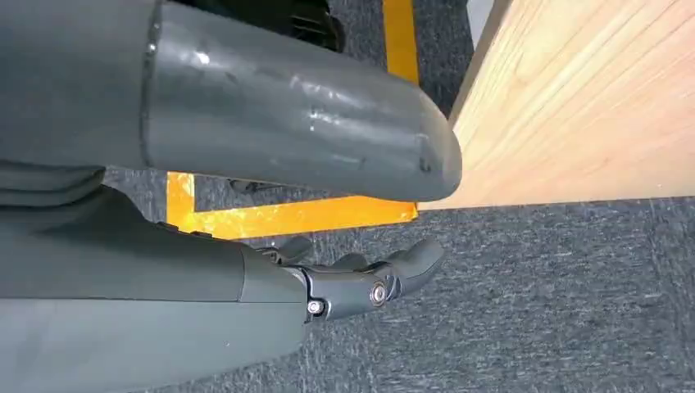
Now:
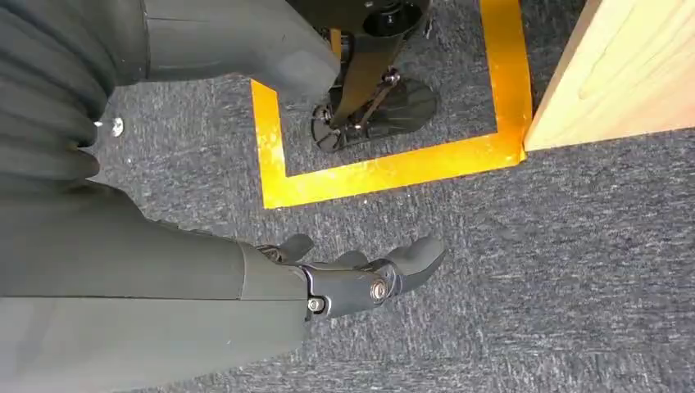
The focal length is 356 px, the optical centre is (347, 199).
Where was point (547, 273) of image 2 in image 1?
[430, 319]
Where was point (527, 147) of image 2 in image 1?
[419, 207]
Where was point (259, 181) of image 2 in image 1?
[164, 213]
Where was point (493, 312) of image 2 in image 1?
[383, 354]
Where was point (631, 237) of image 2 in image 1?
[493, 289]
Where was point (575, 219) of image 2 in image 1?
[453, 271]
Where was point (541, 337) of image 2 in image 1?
[421, 377]
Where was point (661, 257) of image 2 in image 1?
[514, 306]
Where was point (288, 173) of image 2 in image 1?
[196, 209]
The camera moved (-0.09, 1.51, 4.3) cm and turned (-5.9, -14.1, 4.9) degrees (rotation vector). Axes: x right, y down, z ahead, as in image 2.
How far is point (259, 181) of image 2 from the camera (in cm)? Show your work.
In image 1: (164, 213)
Lens distortion: small
Corrected for the turn = (164, 213) rotated by (5.9, 14.1, -4.9) degrees = (264, 187)
Disparity in y = 187 - 181 = 6 px, too small to triangulate
Depth ≈ 79.3 cm
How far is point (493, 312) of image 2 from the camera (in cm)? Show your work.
In image 1: (383, 354)
Lens distortion: small
Corrected for the turn = (383, 354) rotated by (5.9, 14.1, -4.9) degrees = (485, 312)
Disparity in x = 485 - 493 = -8 px, too small to triangulate
Depth ≈ 61.5 cm
